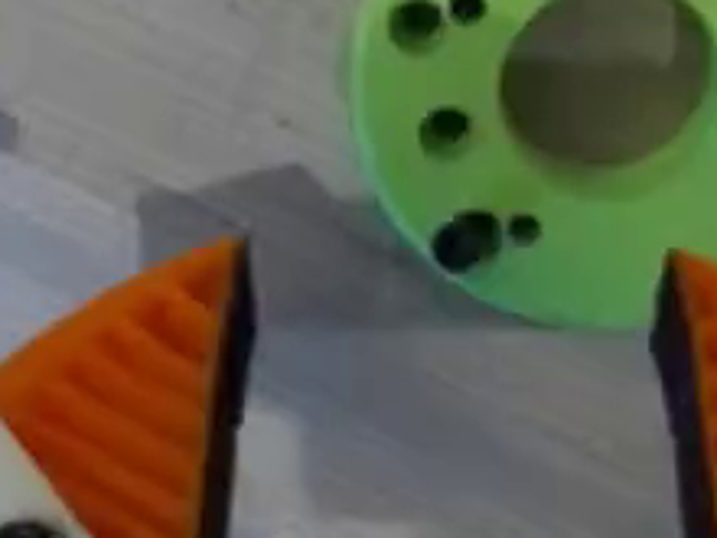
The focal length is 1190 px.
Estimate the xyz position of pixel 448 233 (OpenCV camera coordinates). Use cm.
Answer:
(1.6, -0.6, 21.4)

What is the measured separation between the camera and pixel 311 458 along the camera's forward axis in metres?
0.254

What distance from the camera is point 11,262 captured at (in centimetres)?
24.3

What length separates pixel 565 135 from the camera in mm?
217

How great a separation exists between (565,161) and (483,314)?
3.9 cm

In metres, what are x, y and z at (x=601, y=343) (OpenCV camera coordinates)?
(0.049, 0.015, 0.238)

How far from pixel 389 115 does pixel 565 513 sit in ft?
0.332

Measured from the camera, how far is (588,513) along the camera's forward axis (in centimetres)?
25.3

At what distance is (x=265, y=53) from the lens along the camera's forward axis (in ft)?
0.727

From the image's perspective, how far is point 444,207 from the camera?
0.684ft

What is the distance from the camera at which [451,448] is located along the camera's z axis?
0.250m

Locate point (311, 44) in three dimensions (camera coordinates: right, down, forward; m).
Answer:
(-0.008, -0.042, 0.220)

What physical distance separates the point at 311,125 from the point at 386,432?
0.068 m

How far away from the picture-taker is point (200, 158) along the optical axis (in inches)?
9.08

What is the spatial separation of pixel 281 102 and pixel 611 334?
8.0 centimetres

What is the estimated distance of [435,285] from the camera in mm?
237
